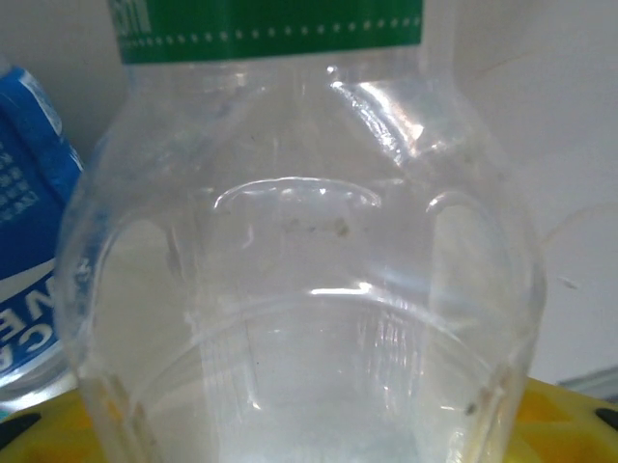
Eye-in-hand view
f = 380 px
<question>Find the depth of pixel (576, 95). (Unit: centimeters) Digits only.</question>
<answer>12</answer>
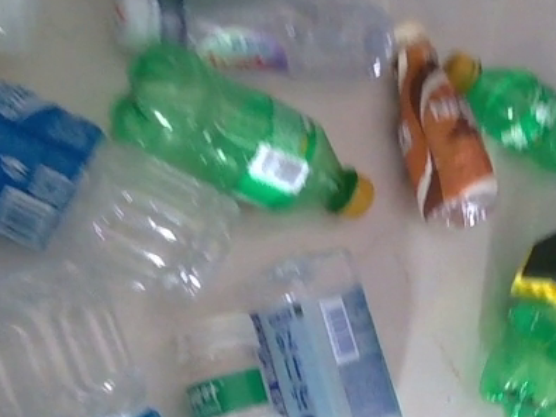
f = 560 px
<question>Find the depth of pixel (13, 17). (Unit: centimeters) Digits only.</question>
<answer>27</answer>
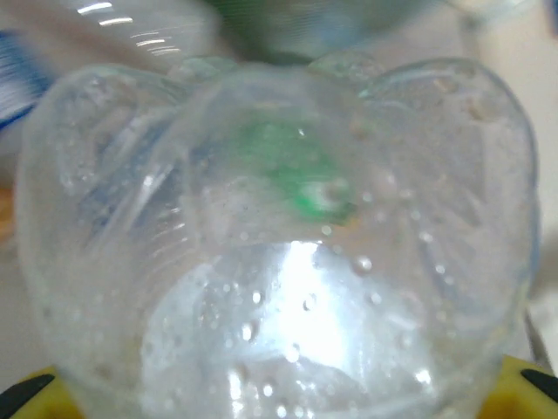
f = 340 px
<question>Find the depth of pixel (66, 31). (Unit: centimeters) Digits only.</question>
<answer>23</answer>
